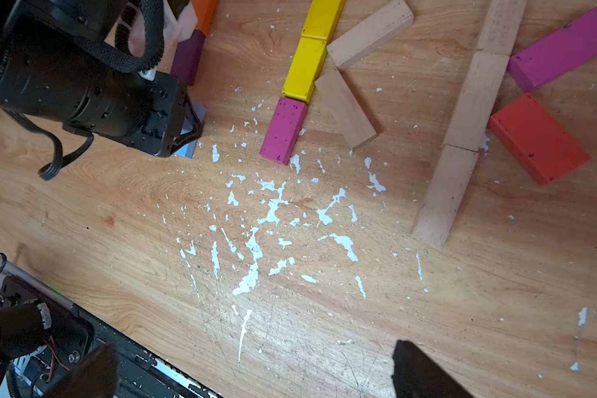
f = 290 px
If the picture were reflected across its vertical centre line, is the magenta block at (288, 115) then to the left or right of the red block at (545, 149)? Right
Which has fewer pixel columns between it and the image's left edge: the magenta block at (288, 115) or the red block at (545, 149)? The magenta block
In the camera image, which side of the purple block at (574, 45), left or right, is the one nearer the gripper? Left
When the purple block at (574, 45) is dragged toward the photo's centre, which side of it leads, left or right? Left
